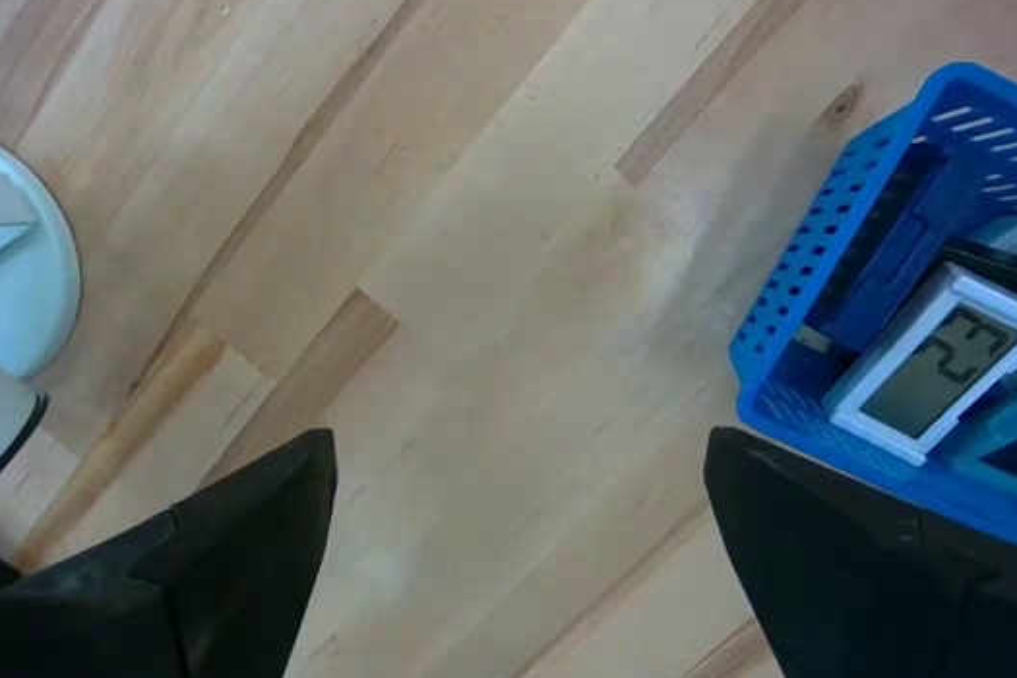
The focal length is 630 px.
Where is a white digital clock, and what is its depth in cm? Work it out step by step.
Pixel: (963, 334)
Edge pixels: (872, 440), (1009, 293)
Span in the image = √((1009 - 872)² + (440 - 293)²) = 201 px
True span ≈ 6.1 cm
Distance = focal length · true span / span in the image = 630 · 6.1 / 201 = 19.1 cm
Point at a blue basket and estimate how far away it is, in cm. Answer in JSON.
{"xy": [973, 113], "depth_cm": 17.7}
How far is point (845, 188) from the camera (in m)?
0.196
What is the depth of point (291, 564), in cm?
8.5
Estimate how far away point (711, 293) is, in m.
0.239
